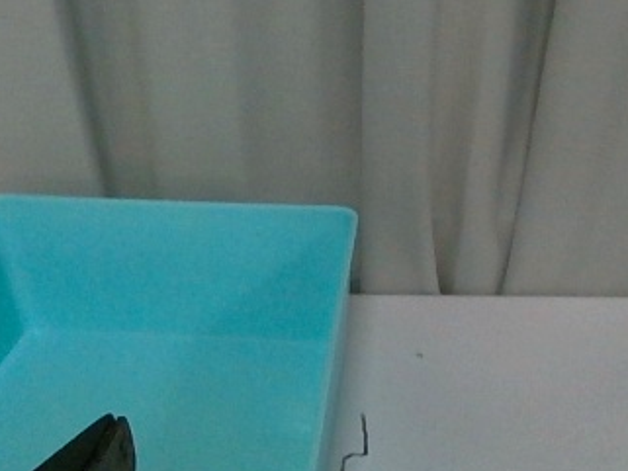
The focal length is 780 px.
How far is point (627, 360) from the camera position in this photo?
0.515m

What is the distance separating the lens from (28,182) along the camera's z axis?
0.542 m

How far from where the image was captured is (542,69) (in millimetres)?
490

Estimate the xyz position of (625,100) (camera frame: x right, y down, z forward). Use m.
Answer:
(0.198, -0.086, 0.485)

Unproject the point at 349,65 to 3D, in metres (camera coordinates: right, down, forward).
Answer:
(0.023, -0.107, 0.497)

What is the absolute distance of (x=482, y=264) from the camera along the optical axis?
57.1 centimetres

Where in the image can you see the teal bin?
(212, 276)

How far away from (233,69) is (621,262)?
30.9cm

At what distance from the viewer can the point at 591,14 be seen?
0.455 metres

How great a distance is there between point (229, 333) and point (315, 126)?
0.500ft

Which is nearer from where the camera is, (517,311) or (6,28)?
(6,28)

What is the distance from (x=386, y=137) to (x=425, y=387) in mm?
163

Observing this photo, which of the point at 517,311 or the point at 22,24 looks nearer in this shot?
the point at 22,24

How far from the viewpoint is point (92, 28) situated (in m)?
0.499

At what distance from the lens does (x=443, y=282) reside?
22.95 inches

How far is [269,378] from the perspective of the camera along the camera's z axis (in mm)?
502

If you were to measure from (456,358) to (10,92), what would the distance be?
33.5 cm
